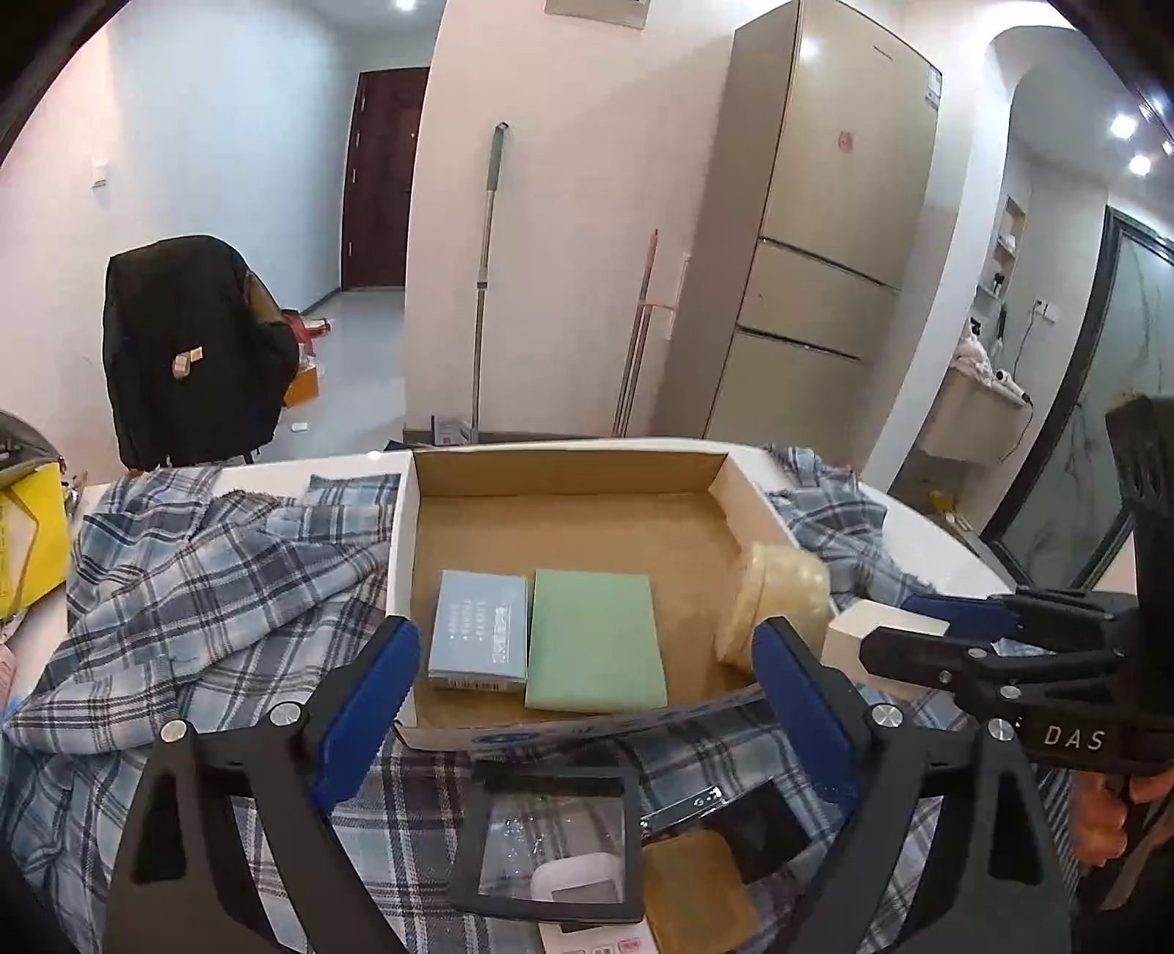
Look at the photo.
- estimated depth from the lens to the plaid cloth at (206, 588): 194 mm
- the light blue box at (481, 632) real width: 46 mm
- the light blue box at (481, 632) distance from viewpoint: 209 mm
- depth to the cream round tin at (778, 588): 203 mm
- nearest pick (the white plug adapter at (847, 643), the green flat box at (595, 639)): the white plug adapter
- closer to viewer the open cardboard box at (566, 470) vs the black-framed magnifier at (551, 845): the black-framed magnifier
